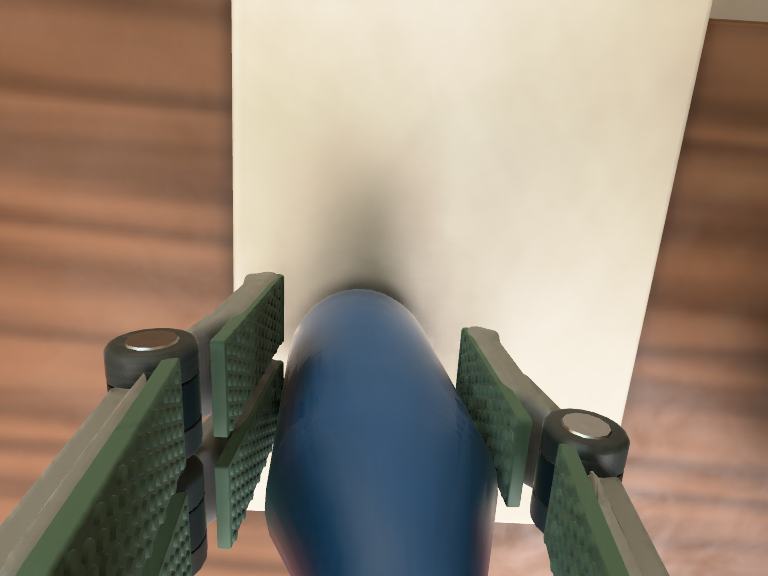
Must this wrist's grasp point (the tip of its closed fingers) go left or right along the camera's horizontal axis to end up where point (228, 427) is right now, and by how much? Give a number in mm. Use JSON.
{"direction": "left", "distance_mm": 35}

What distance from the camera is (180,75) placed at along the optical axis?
8.87 inches

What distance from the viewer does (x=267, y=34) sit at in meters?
0.211

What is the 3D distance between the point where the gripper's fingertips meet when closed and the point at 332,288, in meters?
0.077

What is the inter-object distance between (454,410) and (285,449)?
1.78 inches

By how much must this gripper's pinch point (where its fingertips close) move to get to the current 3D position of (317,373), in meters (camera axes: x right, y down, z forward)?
(-0.016, -0.005, -0.017)

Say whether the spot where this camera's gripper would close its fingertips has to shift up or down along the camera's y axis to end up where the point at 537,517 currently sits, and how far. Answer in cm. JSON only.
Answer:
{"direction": "down", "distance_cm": 2.6}

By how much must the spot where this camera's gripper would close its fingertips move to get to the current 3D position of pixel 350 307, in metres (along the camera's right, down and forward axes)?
(-0.009, -0.024, 0.031)

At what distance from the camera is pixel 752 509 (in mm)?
291

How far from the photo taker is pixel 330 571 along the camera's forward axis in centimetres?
10.3

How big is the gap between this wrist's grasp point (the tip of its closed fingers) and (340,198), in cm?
9.2

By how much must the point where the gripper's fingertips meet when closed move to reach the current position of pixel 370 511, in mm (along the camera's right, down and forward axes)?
(1, 16, -66)

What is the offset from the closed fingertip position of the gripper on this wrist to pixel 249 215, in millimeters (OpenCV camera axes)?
(-57, -64, 57)

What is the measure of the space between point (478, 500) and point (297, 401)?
2.29 inches

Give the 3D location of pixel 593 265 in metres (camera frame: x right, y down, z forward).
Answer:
(0.098, -0.011, 0.239)

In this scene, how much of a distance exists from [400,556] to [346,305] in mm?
118

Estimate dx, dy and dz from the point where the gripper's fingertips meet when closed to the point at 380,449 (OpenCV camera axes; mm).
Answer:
(3, 6, -55)

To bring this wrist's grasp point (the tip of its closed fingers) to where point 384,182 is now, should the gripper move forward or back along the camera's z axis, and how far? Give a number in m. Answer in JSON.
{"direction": "forward", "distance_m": 0.054}

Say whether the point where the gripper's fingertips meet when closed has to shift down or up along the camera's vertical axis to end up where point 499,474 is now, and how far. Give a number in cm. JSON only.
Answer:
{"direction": "down", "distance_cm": 1.9}

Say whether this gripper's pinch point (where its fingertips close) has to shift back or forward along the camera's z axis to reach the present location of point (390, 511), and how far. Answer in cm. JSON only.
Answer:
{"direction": "back", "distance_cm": 6.6}
